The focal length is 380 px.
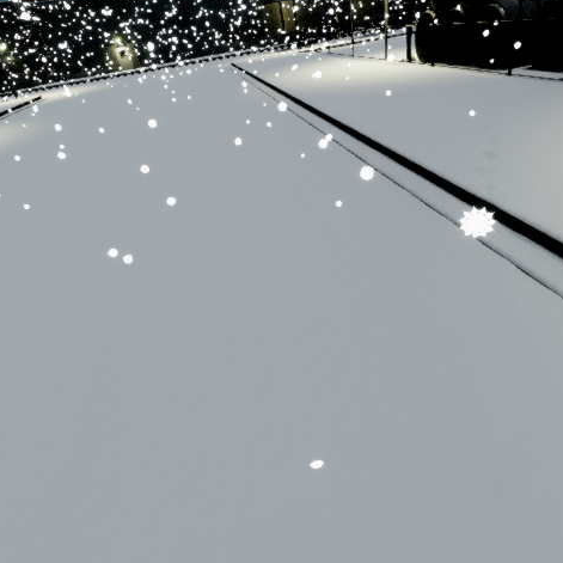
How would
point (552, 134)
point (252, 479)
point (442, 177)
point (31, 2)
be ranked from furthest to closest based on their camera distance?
point (31, 2) → point (552, 134) → point (442, 177) → point (252, 479)

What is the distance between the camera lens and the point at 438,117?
8600mm

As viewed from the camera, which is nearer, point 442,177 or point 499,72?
point 442,177

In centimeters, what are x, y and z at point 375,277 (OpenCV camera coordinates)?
(107, -3, 426)

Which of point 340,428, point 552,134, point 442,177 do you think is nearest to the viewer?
point 340,428

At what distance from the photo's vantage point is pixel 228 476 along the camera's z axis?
2604 millimetres

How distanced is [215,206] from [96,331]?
3.32 m

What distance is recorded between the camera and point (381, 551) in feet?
6.75

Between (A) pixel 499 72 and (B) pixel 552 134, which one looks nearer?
(B) pixel 552 134

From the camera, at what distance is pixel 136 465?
2.80 m

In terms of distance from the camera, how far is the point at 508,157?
235 inches

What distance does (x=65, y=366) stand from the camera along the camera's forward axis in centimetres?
390

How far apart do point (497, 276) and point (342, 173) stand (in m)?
4.07

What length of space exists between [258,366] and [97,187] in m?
7.51

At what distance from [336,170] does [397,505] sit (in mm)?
6365

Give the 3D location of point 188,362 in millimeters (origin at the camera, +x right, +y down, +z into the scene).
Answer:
(-871, 774, 3634)

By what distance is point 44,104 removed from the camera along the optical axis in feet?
93.4

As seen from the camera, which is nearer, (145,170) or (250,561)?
(250,561)

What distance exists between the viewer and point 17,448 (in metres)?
3.14

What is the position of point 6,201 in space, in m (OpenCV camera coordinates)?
(-6.29, -1.81, 9.26)

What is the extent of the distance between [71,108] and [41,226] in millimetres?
20570

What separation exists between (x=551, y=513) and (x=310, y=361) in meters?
1.94

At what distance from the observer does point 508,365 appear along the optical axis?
9.66 ft
